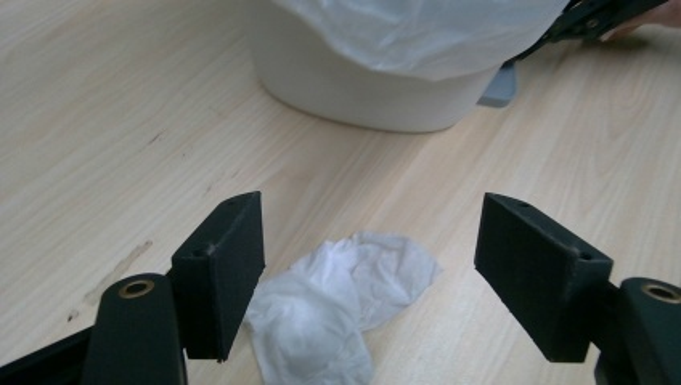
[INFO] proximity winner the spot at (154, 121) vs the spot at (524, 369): spot at (524, 369)
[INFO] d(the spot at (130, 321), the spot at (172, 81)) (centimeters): 25.9
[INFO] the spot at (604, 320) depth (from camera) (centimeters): 6.6
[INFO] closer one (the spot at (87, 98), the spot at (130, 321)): spot at (130, 321)
